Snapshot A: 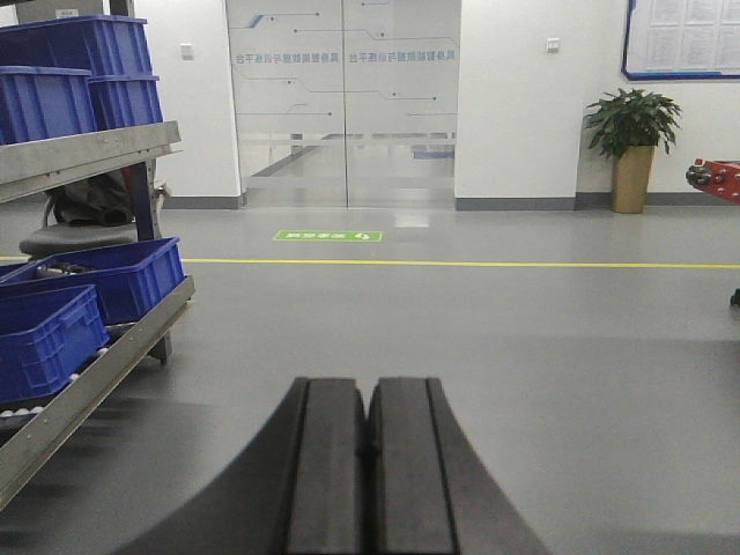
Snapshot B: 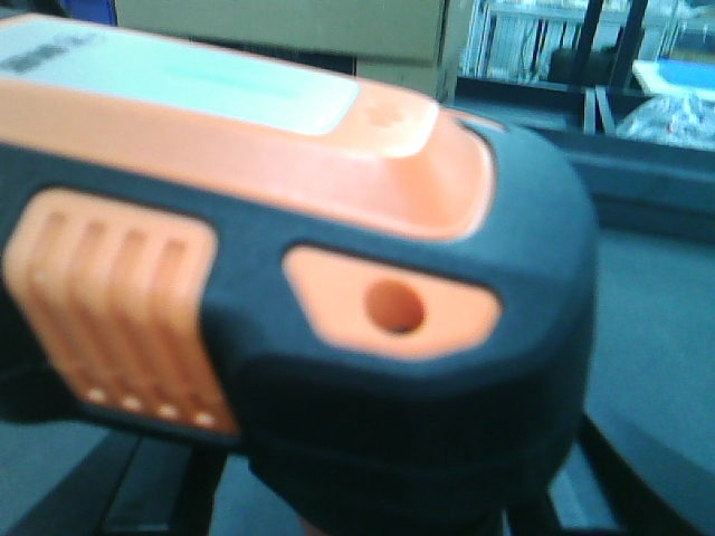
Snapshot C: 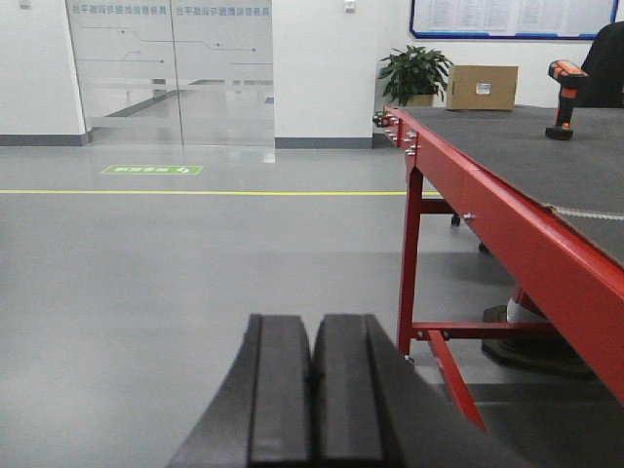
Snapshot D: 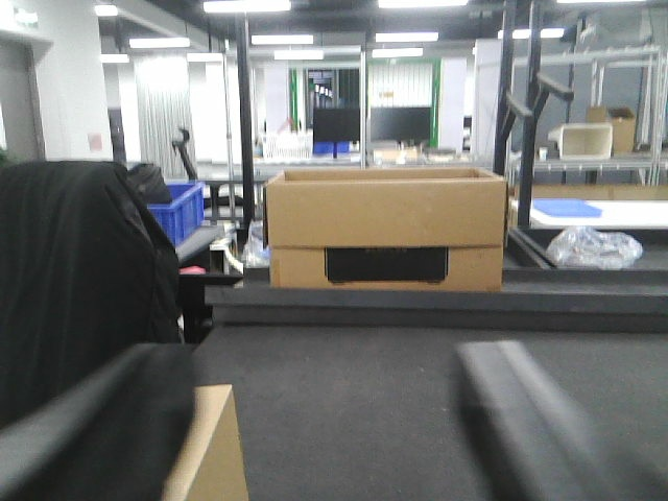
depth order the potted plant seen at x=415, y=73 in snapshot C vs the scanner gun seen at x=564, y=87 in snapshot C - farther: The potted plant
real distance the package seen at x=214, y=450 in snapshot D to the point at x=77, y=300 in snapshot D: 0.74 m
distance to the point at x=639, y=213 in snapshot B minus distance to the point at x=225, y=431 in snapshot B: 0.60 m
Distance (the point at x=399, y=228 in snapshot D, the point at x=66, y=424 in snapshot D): 0.93 m
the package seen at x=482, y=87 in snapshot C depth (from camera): 1.68 m
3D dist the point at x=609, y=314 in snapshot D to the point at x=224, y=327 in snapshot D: 0.73 m
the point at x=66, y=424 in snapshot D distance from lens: 0.07 m
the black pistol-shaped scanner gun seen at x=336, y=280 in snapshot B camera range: 0.05 m
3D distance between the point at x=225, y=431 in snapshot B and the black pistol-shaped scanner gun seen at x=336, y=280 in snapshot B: 0.02 m
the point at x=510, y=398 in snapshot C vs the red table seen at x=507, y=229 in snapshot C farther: The point at x=510, y=398 in snapshot C
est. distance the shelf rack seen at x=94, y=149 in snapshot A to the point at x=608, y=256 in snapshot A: 2.86 m
